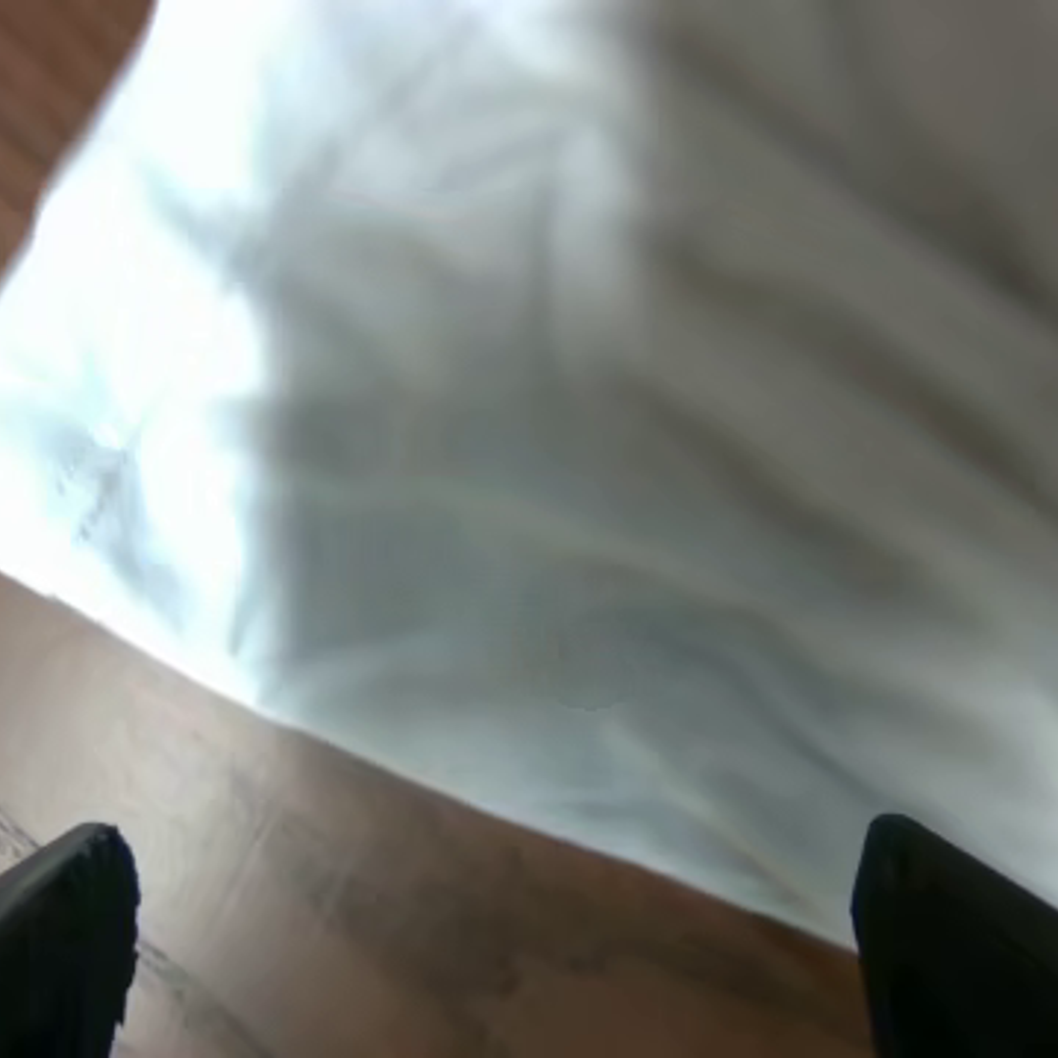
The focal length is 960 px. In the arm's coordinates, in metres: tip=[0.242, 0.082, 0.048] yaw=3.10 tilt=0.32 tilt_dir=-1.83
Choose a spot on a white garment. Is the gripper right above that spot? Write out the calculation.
White garment: pixel (700, 398)
Where the gripper would land: (445, 681)
Error right in the picture ≈ 0.041 m
Error up in the picture ≈ 0.047 m
Picture right, in the arm's axes = (cos(yaw), sin(yaw)) = (cos(3.10), sin(3.10)) = (-0.999, 0.042)
Picture up, in the arm's axes = (-sin(yaw), cos(yaw)) = (-0.042, -0.999)
Move = error right × picture right + error up × picture up = 0.041 × (-0.999, 0.042) + 0.047 × (-0.042, -0.999) = (-0.043, -0.045) m
Target = tip + move = (0.242, 0.082) + (-0.043, -0.045) = (0.199, 0.037) m
Distance to move = √((-0.043)² + (-0.045)²) = 0.062 m
Lined up (within 0.02 m)? 0.062 ≥ 0.02, so no
